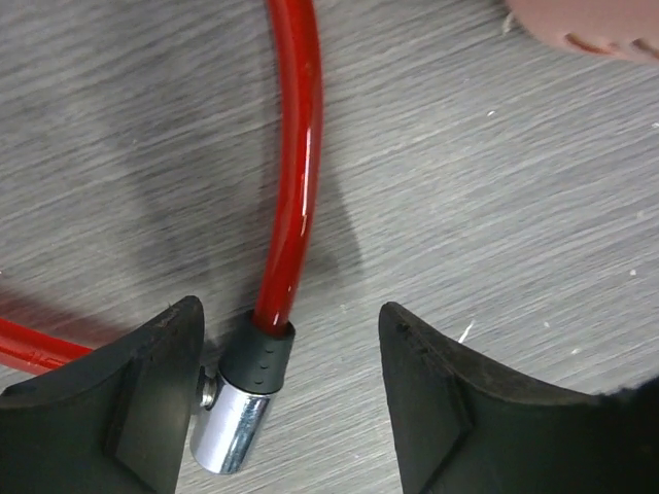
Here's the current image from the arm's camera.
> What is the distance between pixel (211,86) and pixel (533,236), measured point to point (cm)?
approx. 13.2 cm
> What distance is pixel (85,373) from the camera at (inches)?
approx. 3.0 in
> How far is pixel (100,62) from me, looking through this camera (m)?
approx. 0.120 m
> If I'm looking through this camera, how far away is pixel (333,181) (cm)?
approx. 15.0 cm
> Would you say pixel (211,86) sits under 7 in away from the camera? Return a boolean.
true
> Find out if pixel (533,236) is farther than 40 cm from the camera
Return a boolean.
false
